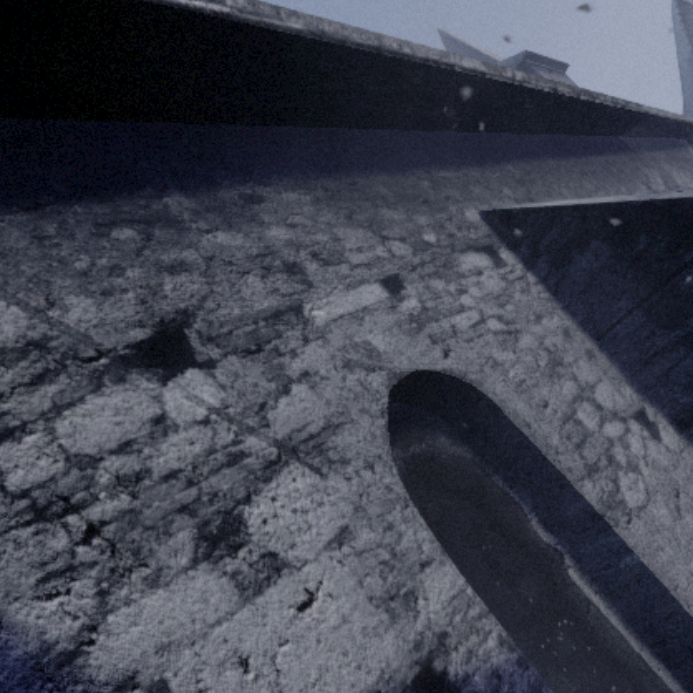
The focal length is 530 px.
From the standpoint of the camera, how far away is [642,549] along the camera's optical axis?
2.44 meters

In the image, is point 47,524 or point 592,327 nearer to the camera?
point 47,524

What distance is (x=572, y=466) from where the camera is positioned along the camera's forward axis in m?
2.61

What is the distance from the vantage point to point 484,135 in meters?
5.06

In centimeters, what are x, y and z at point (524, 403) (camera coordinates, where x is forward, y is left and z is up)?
(276, -97, -31)

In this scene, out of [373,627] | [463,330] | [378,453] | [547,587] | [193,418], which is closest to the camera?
[373,627]

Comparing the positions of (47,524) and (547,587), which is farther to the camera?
(547,587)

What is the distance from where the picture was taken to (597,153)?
6.60 meters

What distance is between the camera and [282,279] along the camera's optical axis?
8.38ft

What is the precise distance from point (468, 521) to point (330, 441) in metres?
0.93

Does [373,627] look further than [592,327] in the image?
No

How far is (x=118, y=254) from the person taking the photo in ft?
7.32

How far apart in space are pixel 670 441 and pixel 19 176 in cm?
369

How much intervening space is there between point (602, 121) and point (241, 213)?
19.4 feet

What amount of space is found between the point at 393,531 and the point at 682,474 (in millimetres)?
2158

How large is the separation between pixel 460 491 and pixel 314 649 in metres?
1.26

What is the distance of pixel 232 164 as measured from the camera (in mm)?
2951

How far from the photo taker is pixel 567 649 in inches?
90.3

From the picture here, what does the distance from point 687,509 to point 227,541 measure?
2608mm

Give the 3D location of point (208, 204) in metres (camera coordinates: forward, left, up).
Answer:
(2.66, 0.64, 0.66)

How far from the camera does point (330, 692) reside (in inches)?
59.2

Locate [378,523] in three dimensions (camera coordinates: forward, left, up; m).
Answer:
(1.93, -0.12, -0.66)

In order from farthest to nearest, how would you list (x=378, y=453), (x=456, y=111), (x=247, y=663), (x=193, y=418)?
(x=456, y=111)
(x=378, y=453)
(x=193, y=418)
(x=247, y=663)
